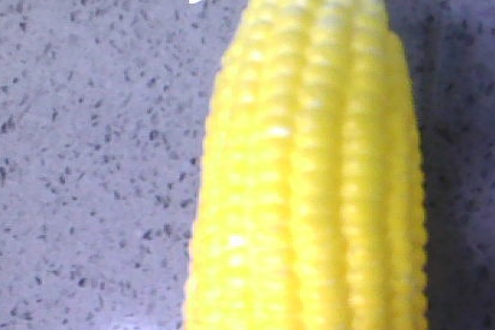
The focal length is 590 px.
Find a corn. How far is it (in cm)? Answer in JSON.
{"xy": [306, 301], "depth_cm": 9.5}
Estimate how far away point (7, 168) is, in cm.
16.5
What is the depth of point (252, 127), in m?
0.103
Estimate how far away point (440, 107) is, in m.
0.143
